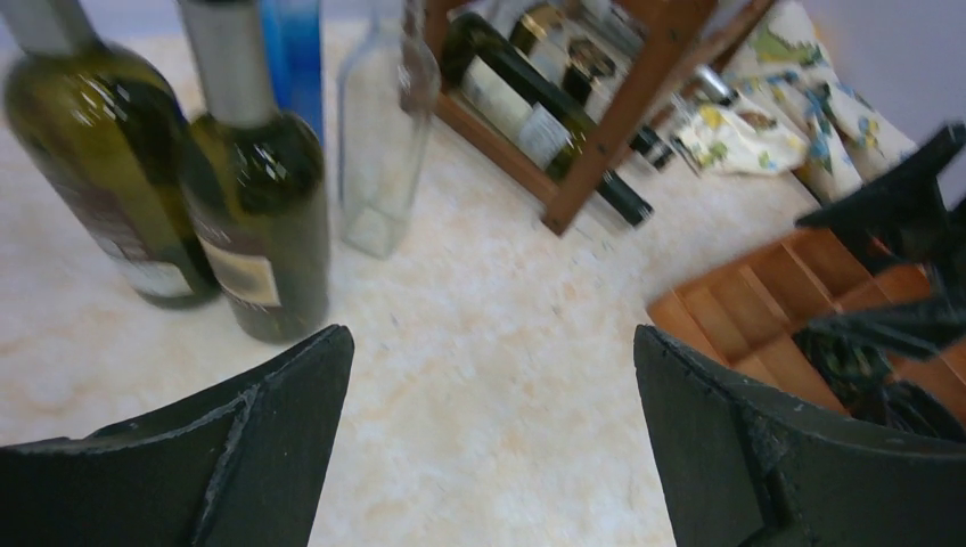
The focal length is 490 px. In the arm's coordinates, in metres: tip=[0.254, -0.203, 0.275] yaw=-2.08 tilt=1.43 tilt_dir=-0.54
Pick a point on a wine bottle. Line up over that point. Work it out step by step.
Wine bottle: at (95, 119)
Where the gripper would land: (406, 482)
Error right in the picture ≈ -0.181 m
Error up in the picture ≈ 0.123 m
Picture right, in the arm's axes = (cos(yaw), sin(yaw)) = (cos(-2.08), sin(-2.08)) = (-0.487, -0.873)
Picture up, in the arm's axes = (-sin(yaw), cos(yaw)) = (0.873, -0.487)
Move = error right × picture right + error up × picture up = -0.181 × (-0.487, -0.873) + 0.123 × (0.873, -0.487) = (0.196, 0.098) m
Goal = tip + move = (0.254, -0.203) + (0.196, 0.098) = (0.450, -0.105) m
Distance to move = √(0.196² + 0.098²) = 0.219 m
Lined up to begin with (within 0.02 m)? 0.219 ≥ 0.02, so no
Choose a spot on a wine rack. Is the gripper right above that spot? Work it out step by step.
Wine rack: at (676, 51)
Where the gripper would land: (406, 482)
Error right in the picture ≈ 0.135 m
Error up in the picture ≈ 0.240 m
Picture right, in the arm's axes = (cos(yaw), sin(yaw)) = (cos(-2.08), sin(-2.08)) = (-0.487, -0.873)
Picture up, in the arm's axes = (-sin(yaw), cos(yaw)) = (0.873, -0.487)
Move = error right × picture right + error up × picture up = 0.135 × (-0.487, -0.873) + 0.240 × (0.873, -0.487) = (0.144, -0.235) m
Goal = tip + move = (0.254, -0.203) + (0.144, -0.235) = (0.398, -0.438) m
Distance to move = √(0.144² + (-0.235)²) = 0.276 m
Lined up (within 0.02 m)? 0.276 ≥ 0.02, so no
